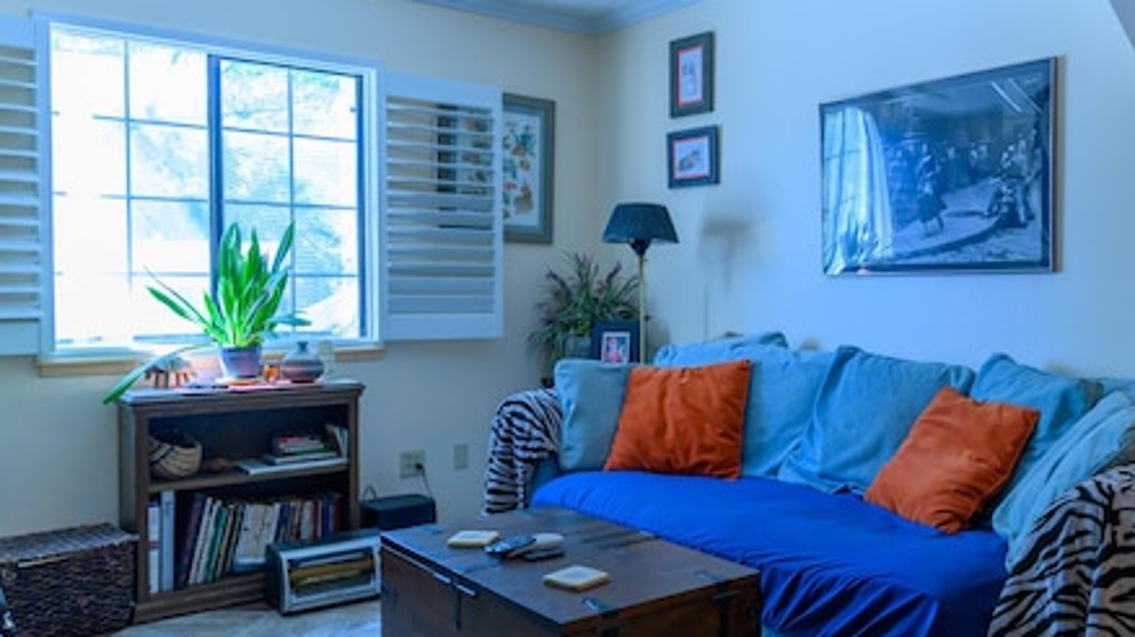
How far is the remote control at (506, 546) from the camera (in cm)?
235.5
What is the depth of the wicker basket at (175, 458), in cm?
359.4
